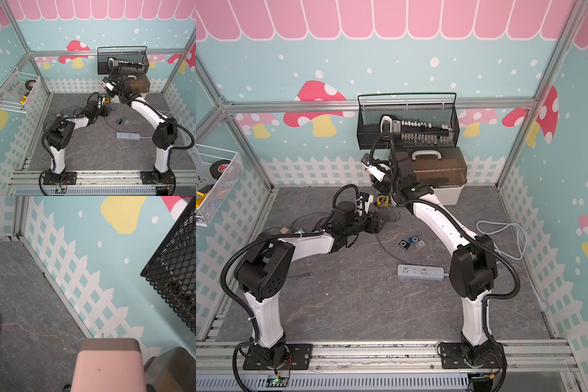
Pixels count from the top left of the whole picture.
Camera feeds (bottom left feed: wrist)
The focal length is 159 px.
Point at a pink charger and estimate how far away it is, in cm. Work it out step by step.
Location: (108, 382)
Edges: (71, 385), (145, 384)
Size in pixels = √((145 − 71)² + (385 − 384)²) = 74 px
Physical size ≈ 3.9 cm
Depth = focal length × physical size / size in pixels = 159 × 3.9 / 74 = 8.4 cm
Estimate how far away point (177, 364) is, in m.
0.271
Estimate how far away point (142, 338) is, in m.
0.401
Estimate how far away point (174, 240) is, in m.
0.135
